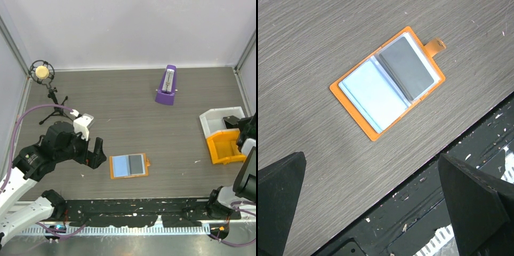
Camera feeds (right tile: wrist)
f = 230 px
Looking through the camera, the blue card at (x=376, y=95) is about 34.2 cm away.
The off-center distance of the holder at (x=435, y=46) from the gripper centerline is 9.8 cm to the right.
For the fingertips to be even with the grey card at (x=407, y=67), the arm must advance 21.5 cm.
Measured left/right from the fingertips, the blue card at (x=376, y=95) sits 0.6 cm to the right.
